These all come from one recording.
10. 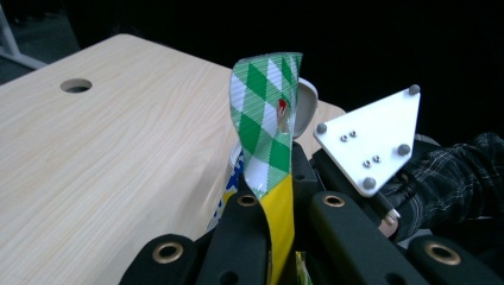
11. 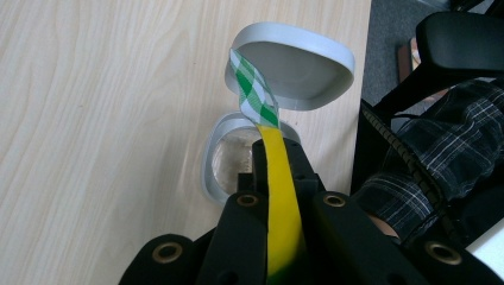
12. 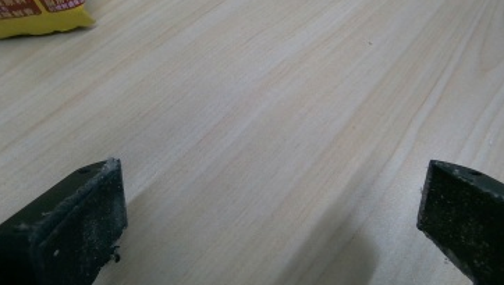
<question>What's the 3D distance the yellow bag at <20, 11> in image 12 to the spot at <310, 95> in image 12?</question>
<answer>approximately 11.4cm</answer>
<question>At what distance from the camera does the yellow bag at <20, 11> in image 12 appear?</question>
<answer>approximately 10.6cm</answer>
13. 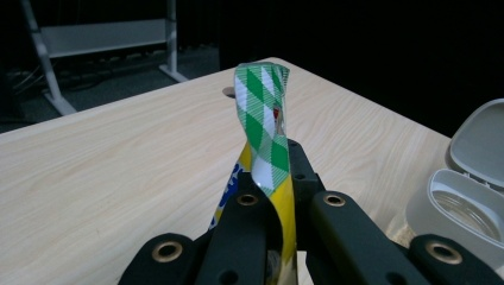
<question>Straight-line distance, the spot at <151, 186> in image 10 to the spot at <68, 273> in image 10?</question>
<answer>approximately 12.8cm</answer>
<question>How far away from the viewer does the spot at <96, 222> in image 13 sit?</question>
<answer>approximately 25.4cm</answer>
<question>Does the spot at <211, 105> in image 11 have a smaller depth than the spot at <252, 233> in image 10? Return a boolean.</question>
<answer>false</answer>
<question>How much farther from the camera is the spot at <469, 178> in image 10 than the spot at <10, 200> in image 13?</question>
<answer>6.2cm</answer>
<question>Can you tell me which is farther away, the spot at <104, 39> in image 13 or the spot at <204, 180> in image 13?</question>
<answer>the spot at <104, 39> in image 13</answer>
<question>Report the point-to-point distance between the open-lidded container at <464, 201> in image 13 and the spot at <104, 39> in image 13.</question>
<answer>approximately 175.4cm</answer>
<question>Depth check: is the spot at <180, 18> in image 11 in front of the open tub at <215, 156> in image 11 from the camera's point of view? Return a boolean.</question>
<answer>false</answer>
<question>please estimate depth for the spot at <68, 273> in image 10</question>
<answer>approximately 25.9cm</answer>
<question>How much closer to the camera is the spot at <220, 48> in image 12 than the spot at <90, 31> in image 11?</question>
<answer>14.3cm</answer>
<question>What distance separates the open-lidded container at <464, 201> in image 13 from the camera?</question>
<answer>approximately 24.7cm</answer>
